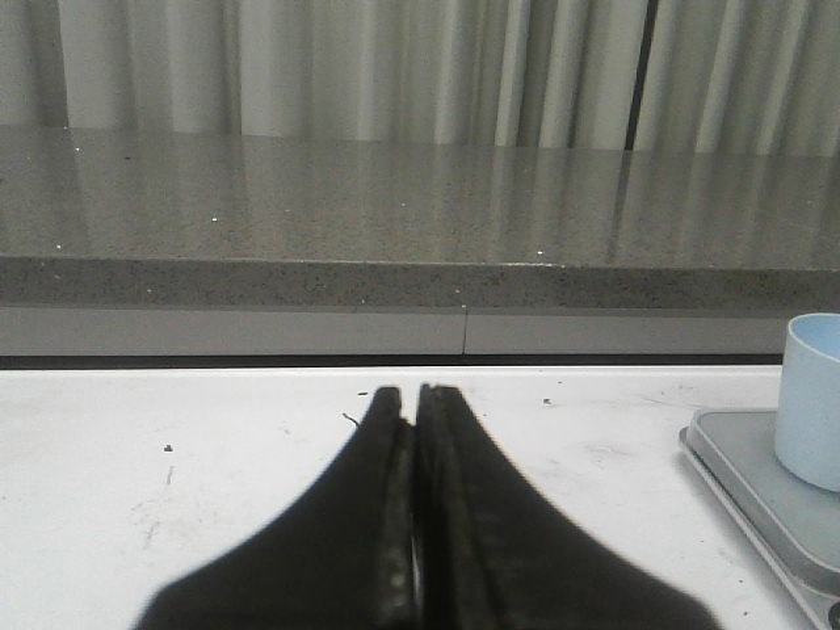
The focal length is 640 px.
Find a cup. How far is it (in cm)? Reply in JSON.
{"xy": [809, 394], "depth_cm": 35.0}
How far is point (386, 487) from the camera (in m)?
0.084
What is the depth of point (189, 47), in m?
0.997
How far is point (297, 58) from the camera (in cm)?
105.6
